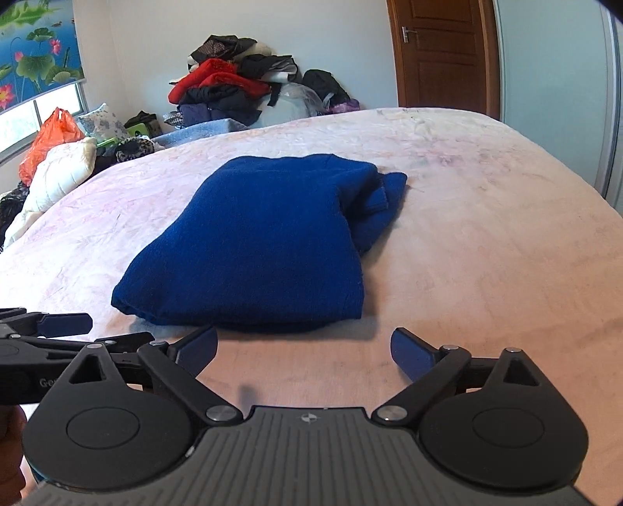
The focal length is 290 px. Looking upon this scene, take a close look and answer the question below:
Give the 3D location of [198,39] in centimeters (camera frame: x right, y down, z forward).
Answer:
(-94.3, -189.5, 181.3)

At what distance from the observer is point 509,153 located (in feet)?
1.146

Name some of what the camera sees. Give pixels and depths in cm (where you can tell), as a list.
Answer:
- brown door [440, 54]: 163.9 cm
- white quilted pillow [58, 171]
- orange bag [51, 136]
- blue garment [256, 241]: 20.4 cm

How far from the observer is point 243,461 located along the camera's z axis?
4.2 cm

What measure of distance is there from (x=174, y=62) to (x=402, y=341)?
9.415ft

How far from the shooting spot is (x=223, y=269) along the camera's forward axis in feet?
0.636

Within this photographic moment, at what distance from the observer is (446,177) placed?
1.019 feet

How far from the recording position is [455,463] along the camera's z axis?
0.038 metres

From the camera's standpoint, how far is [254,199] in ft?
0.811

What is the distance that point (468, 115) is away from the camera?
54.7 cm

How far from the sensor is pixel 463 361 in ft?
0.249

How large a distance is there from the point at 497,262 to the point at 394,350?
0.131 metres

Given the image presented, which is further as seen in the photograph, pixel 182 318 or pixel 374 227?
pixel 374 227

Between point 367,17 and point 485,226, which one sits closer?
point 485,226

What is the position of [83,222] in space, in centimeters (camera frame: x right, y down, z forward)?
(-43.1, -7.1, 42.7)

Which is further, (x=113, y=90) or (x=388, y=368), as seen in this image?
(x=113, y=90)

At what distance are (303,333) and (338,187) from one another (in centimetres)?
12.1

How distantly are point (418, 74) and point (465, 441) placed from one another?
7.938ft
